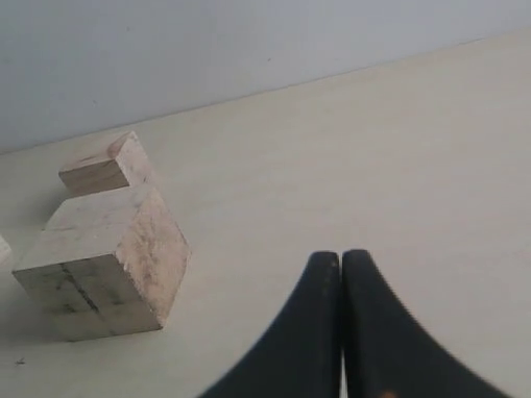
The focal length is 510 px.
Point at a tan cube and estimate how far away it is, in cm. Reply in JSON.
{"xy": [102, 270], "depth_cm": 35.0}
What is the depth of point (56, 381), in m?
0.36
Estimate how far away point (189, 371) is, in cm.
34.5
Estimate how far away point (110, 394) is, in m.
0.34
